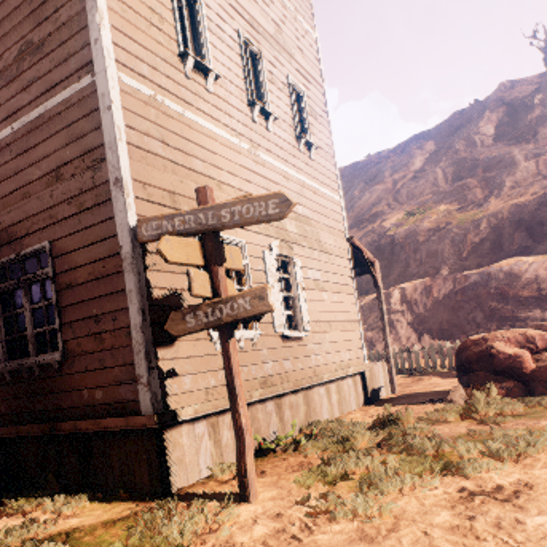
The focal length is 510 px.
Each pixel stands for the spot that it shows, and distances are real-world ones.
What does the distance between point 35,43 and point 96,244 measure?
281 cm

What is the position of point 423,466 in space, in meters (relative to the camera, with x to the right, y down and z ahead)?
(1.53, 2.02, 5.34)

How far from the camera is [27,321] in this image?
21.3 feet

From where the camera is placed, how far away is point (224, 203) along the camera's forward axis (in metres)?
5.24

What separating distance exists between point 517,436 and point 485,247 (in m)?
21.7

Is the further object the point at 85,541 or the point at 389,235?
the point at 389,235

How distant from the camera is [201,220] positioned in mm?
5289

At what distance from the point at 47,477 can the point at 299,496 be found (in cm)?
355

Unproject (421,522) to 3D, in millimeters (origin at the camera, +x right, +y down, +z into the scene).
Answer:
(1134, 1931, 3919)

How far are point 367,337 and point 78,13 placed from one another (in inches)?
722

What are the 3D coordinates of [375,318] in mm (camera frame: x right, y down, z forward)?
(4376, 2140, 23616)

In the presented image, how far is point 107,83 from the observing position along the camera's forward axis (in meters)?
6.00

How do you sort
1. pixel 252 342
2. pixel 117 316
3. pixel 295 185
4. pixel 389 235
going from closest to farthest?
pixel 117 316 < pixel 252 342 < pixel 295 185 < pixel 389 235

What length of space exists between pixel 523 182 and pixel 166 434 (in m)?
32.4

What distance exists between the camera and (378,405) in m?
11.7

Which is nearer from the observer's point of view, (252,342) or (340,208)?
(252,342)

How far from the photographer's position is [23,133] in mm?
6673

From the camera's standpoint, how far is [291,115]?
1119cm

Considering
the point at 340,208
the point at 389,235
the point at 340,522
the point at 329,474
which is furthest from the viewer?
the point at 389,235

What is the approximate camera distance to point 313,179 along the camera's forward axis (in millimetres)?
11720

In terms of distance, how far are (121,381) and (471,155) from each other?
43.1 m

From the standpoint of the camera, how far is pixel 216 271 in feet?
17.1

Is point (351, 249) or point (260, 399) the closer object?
point (260, 399)
